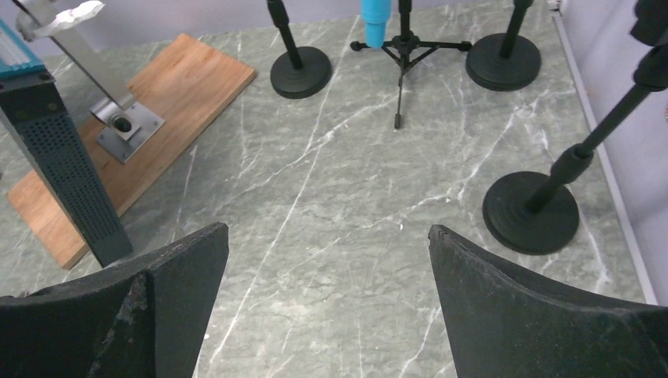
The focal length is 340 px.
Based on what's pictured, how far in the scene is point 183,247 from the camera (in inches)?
4.32

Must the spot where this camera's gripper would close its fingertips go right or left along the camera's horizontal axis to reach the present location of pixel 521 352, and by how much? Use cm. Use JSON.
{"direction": "right", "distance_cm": 4.5}

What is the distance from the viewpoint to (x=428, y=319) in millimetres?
403

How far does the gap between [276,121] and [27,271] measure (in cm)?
45.6

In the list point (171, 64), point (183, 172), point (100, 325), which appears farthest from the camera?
point (171, 64)

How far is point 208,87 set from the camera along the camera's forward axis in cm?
61.7

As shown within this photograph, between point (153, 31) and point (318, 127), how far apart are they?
0.451 metres

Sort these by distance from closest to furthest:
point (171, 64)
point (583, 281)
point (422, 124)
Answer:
point (583, 281), point (422, 124), point (171, 64)

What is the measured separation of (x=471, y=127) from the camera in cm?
50.2

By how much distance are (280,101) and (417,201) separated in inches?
11.57

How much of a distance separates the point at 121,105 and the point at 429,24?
1.780 ft

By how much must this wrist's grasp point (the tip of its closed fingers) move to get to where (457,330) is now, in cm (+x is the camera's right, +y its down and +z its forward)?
(4.4, 2.8, -3.7)

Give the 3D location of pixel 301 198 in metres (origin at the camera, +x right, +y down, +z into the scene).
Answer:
(-0.057, 0.015, 0.501)

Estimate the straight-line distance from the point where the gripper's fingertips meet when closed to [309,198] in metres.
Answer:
0.352

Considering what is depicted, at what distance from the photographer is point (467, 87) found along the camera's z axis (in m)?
0.534

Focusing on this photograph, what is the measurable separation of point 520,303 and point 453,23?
2.071 feet

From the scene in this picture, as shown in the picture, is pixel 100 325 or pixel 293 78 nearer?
pixel 100 325

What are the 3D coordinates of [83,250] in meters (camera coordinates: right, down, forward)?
(-0.395, 0.097, 0.520)

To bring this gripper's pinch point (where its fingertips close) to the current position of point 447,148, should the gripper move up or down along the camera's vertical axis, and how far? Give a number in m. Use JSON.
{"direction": "up", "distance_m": 0.075}

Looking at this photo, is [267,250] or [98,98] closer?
[267,250]

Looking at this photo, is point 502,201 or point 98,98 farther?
point 98,98

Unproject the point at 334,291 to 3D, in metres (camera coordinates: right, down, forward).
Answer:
(-0.007, 0.133, 0.435)

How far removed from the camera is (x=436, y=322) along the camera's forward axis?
399 mm

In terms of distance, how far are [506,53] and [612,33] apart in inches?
5.38

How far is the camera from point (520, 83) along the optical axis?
0.508 metres

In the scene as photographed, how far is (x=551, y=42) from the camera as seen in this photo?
543mm

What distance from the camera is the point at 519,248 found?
16.10 inches
